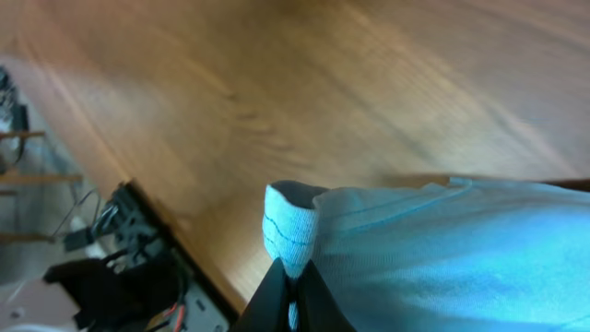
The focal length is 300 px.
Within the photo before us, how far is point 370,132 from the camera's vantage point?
31.6 cm

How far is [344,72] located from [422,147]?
114 millimetres

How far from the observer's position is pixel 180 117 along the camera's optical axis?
408mm

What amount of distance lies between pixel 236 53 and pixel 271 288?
35.5cm

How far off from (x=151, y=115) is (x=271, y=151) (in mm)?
197

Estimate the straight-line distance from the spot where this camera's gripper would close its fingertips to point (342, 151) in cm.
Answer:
24.4

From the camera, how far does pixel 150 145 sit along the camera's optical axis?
1.405 feet

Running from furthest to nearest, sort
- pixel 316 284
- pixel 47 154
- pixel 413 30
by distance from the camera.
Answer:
pixel 47 154, pixel 413 30, pixel 316 284

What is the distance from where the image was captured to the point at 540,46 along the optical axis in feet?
0.858

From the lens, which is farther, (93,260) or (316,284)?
(93,260)

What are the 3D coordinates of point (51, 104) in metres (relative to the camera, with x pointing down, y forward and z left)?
(-0.104, 0.511, 0.417)

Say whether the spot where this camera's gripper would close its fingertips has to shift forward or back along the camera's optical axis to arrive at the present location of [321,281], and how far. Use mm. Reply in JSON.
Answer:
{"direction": "back", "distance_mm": 20}

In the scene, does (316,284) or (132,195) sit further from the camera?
(132,195)

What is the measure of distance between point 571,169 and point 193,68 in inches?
16.59

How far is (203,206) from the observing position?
1.296ft

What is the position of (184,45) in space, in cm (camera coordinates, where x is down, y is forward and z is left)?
(-16.2, 40.5, 14.6)

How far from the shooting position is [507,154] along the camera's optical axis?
0.271 m

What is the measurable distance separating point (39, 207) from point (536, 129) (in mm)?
2402

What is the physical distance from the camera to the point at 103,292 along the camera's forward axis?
27.3 cm

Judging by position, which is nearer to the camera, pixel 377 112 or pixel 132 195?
pixel 377 112

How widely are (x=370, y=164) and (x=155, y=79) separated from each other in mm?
321

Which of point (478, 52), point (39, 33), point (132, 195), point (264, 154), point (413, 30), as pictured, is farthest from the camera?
point (39, 33)

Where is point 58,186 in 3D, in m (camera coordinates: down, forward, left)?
(0.131, 1.758, 1.387)

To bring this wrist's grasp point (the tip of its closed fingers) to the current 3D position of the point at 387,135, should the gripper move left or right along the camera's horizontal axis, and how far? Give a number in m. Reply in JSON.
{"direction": "right", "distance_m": 0.099}

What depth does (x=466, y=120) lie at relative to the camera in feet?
0.930

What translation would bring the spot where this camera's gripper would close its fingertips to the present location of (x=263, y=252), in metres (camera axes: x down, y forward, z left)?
(0.071, 0.267, 0.035)

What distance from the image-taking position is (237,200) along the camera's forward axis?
1.234 ft
